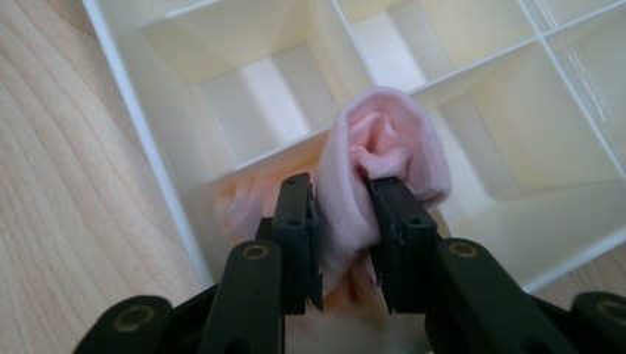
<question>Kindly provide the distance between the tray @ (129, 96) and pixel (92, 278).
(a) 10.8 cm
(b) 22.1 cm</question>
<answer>(a)</answer>
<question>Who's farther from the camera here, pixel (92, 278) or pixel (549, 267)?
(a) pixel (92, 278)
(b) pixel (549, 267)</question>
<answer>(a)</answer>
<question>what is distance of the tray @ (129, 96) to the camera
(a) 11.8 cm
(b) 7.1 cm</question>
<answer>(b)</answer>
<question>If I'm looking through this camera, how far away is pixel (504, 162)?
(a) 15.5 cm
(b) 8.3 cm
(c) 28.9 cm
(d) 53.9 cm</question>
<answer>(a)</answer>
